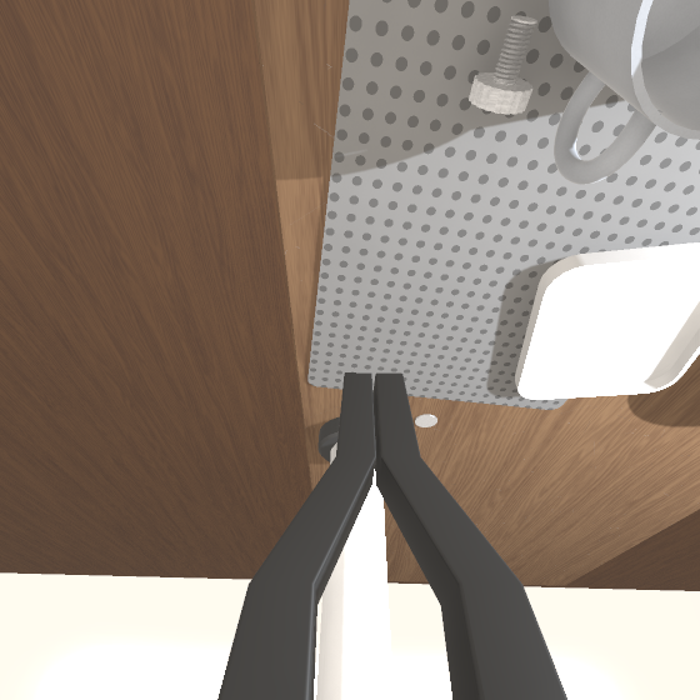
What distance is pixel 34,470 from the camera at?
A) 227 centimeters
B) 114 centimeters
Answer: A)
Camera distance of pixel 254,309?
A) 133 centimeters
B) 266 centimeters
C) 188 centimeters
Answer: A)
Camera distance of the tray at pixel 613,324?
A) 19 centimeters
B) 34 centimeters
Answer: B)
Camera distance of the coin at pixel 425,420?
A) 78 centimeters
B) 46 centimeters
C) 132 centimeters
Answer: B)
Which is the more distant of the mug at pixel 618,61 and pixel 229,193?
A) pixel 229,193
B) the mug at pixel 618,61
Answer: A)
